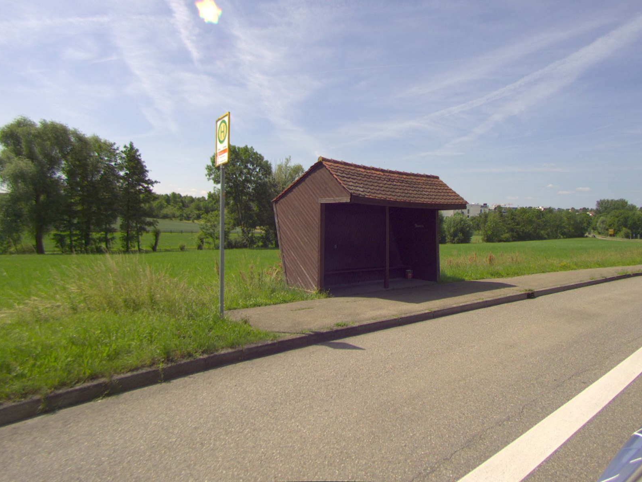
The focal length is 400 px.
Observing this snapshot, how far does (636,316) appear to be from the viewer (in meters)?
7.67

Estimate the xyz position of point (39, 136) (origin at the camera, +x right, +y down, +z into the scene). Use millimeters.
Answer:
(-40195, -14351, 57446)

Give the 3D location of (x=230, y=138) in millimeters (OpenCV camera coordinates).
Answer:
(-1275, -1396, 5635)

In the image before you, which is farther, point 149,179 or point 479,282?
point 149,179

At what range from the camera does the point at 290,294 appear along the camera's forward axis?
8869mm

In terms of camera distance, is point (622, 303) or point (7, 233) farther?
point (7, 233)

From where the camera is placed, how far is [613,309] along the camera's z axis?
8.44m

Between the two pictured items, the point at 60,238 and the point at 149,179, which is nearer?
the point at 60,238

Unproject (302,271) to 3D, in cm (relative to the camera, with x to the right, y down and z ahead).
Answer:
(-44, 71, 975)

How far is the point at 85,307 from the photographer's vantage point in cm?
587

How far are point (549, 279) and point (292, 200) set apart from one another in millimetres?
8741

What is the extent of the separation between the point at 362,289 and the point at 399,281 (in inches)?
82.6

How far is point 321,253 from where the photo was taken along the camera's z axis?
9.18 meters

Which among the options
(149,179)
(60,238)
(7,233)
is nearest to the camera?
(7,233)

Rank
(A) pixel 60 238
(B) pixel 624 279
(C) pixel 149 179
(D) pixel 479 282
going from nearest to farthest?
(D) pixel 479 282
(B) pixel 624 279
(A) pixel 60 238
(C) pixel 149 179

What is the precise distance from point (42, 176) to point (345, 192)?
65.0 m

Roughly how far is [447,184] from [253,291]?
21.9 ft

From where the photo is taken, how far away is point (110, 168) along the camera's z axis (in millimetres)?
62964

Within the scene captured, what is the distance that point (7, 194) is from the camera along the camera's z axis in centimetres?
5622

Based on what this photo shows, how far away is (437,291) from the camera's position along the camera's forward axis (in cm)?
988

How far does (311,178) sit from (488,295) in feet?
16.1

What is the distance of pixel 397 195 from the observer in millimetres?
9512

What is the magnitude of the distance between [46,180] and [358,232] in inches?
2504
